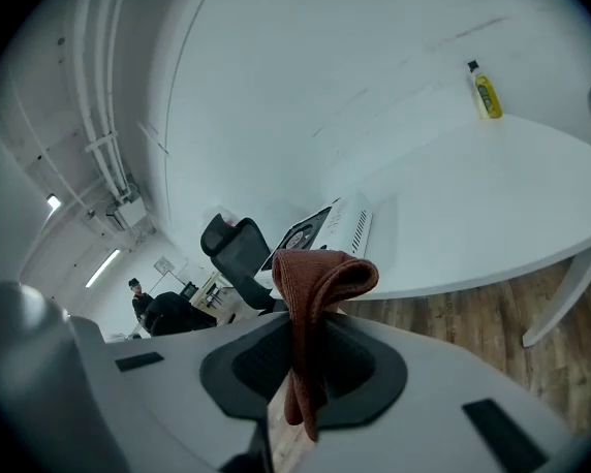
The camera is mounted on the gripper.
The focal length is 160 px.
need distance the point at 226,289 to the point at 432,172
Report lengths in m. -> 4.871
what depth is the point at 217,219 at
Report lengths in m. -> 0.891
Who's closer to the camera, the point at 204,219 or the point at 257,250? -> point at 257,250
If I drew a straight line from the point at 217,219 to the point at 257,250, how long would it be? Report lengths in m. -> 0.307
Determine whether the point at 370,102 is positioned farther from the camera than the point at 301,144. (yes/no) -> no
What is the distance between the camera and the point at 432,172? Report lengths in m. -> 0.324
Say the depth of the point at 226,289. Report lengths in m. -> 4.223
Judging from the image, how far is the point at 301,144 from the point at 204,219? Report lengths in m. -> 1.181
